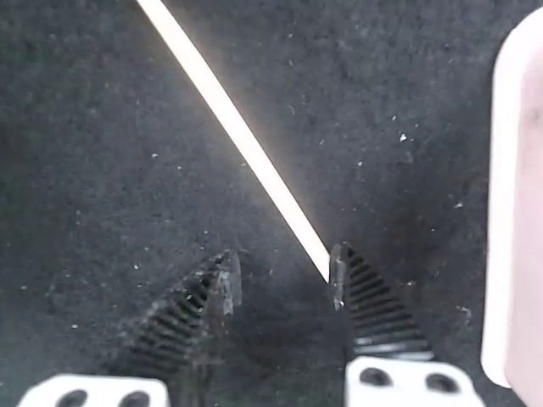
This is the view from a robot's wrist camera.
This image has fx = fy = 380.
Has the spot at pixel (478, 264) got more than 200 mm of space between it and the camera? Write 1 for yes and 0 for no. 0
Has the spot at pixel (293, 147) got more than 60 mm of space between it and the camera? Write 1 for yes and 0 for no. 1
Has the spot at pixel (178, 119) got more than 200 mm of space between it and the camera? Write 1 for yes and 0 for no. 0
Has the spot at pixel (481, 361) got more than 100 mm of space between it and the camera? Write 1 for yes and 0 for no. 1
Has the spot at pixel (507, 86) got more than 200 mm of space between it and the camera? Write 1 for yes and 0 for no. 0
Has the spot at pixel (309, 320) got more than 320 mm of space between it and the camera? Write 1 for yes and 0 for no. 0
